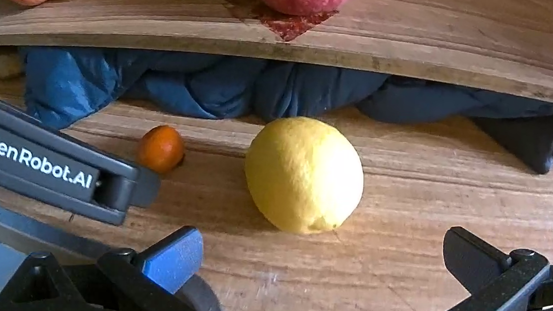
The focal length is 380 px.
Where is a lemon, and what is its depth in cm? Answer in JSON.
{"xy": [303, 167], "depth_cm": 16.4}
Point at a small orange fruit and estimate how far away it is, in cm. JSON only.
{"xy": [161, 149], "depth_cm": 20.0}
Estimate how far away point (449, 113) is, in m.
0.24
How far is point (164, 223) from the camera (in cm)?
19.6
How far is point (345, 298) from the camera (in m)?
0.18
